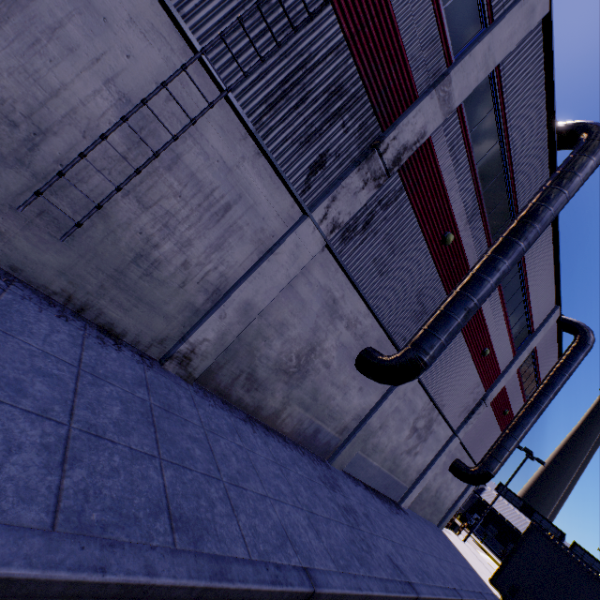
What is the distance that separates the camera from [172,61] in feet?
16.9

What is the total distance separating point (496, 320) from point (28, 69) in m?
17.8

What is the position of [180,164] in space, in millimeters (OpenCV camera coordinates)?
(-2289, -2595, 5746)

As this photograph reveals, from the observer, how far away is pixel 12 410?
118 inches

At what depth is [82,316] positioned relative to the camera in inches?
227

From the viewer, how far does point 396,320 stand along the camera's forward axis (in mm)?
10781

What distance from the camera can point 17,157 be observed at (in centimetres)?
462

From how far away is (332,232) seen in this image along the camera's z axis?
7.80 m

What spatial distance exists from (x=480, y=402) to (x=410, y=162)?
48.6 ft

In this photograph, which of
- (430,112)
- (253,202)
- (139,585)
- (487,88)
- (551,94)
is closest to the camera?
(139,585)

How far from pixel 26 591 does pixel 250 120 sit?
23.0 feet

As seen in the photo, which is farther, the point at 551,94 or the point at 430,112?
the point at 551,94

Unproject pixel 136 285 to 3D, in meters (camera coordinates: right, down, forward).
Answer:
(-3.32, -0.29, 6.08)

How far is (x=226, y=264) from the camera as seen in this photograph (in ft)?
22.6

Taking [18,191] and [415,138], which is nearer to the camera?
[18,191]

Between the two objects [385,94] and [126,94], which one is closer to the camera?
[126,94]

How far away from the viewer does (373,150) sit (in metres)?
7.59

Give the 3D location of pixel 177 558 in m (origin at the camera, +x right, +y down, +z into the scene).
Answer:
(-1.23, 2.60, 3.03)

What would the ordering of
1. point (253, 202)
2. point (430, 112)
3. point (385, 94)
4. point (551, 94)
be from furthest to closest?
point (551, 94) > point (430, 112) > point (385, 94) > point (253, 202)

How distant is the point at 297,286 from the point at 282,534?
5.29m

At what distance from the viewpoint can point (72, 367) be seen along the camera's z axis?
427 centimetres

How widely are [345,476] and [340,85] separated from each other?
506 inches

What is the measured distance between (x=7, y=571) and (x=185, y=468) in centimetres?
249
